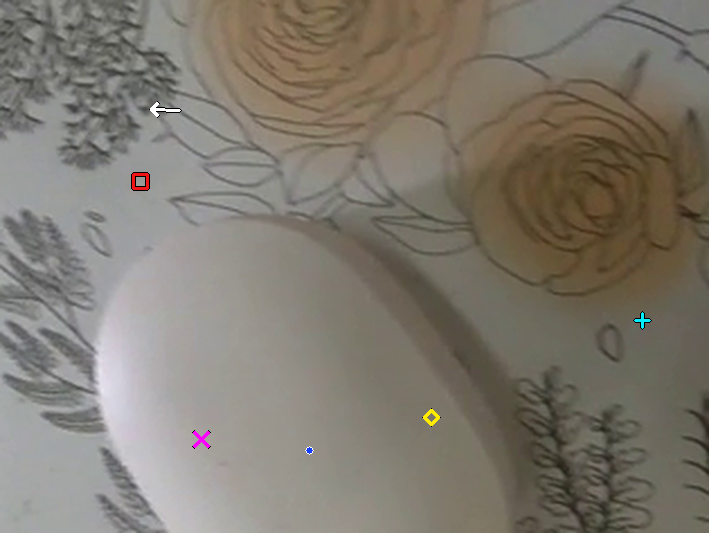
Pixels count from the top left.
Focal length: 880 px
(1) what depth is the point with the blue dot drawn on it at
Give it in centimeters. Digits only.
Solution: 11.2
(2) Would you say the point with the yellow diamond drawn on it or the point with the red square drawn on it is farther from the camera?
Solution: point with the red square drawn on it
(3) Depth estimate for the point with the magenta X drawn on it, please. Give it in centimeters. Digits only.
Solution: 11.5
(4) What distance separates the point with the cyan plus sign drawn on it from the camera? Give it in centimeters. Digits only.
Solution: 11.7
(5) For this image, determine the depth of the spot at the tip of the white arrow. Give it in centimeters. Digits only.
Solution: 13.0
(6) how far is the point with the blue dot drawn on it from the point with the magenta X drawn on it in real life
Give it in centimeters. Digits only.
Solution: 1.5
